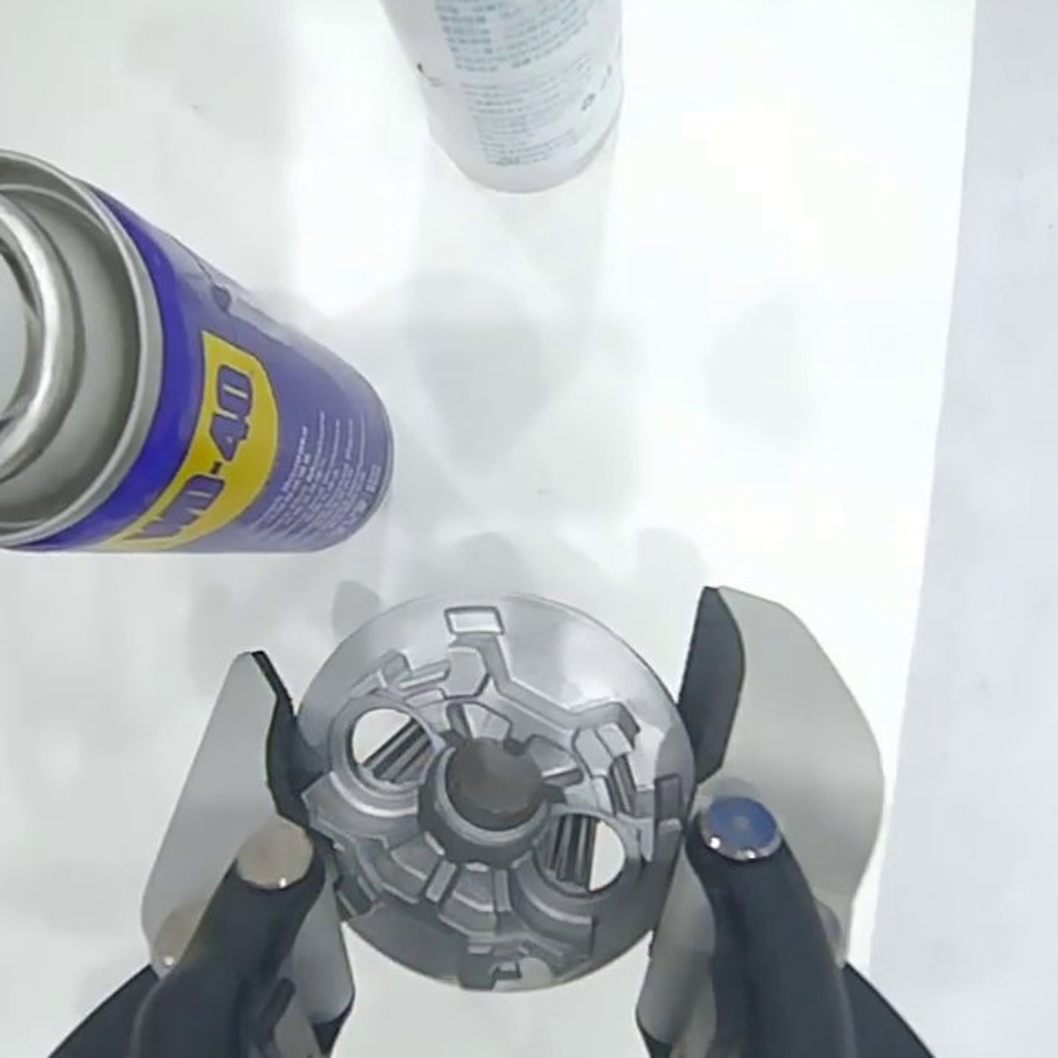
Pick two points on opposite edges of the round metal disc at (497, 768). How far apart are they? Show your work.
True span: about 5.0 cm
Endpoints: (489, 599), (509, 987)
Span in pixels = sqrt((509 - 489)^2 + (987 - 599)^2) = 389 px
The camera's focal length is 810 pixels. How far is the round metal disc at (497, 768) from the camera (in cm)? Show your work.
Distance = focal length * true span / span in pixels = 810 * 5.0 / 389 = 10.4 cm
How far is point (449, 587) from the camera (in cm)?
18.2
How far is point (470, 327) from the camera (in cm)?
17.3
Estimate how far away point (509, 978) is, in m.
0.11
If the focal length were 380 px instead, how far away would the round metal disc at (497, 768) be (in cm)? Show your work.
Distance = focal length * true span / span in pixels = 380 * 5.0 / 389 = 4.9 cm
